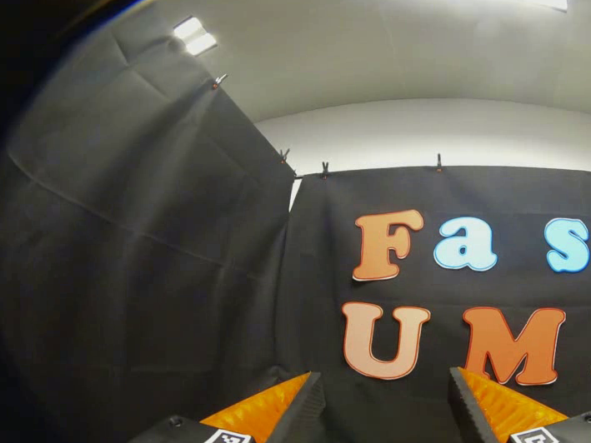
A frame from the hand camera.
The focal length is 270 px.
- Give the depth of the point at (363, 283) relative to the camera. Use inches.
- About 32.0 in
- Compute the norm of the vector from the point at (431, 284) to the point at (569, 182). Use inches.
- About 26.6 in
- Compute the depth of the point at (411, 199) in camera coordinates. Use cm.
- About 85.0 cm
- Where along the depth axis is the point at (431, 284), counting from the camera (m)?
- About 0.686 m
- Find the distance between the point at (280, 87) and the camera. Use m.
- About 2.065 m
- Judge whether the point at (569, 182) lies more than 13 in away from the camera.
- Yes
